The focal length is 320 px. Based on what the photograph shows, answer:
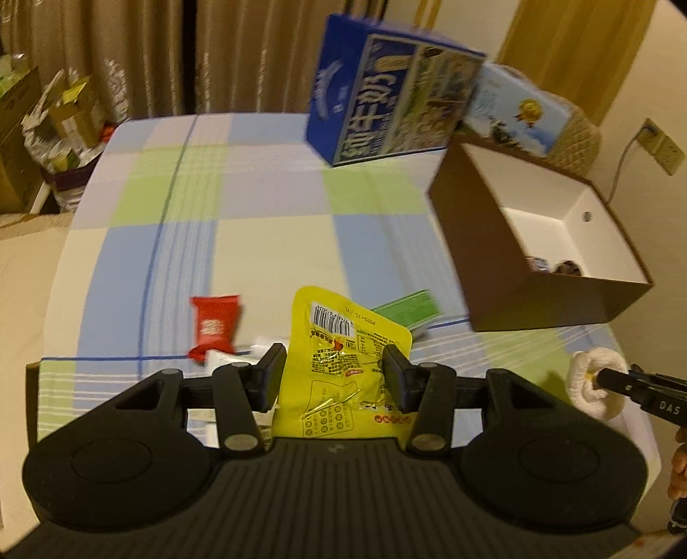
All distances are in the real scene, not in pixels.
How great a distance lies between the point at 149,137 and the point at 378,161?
0.40 meters

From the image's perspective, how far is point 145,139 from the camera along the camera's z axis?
0.44 m

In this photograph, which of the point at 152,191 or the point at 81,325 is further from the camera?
the point at 152,191

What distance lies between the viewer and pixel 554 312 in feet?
1.11

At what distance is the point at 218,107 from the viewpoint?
1.30 metres

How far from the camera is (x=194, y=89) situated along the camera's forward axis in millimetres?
1188

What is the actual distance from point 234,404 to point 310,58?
1.52m

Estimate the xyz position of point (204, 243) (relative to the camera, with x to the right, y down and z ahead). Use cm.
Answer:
(-15.3, -3.4, 35.0)

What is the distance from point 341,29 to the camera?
333mm

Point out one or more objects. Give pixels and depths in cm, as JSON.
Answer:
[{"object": "yellow snack packet", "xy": [344, 365], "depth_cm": 15.8}, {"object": "table", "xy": [266, 241], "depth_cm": 37.0}]

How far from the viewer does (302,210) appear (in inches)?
16.22

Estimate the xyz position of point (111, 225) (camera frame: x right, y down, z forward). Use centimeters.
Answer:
(-28.6, -6.1, 33.2)

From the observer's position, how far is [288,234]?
383 mm

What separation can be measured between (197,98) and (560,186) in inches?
56.84

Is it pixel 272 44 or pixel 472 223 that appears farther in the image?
pixel 272 44

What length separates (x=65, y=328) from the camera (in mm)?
245

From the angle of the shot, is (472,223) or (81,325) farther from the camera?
(472,223)

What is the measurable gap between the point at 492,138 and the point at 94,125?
108.8cm
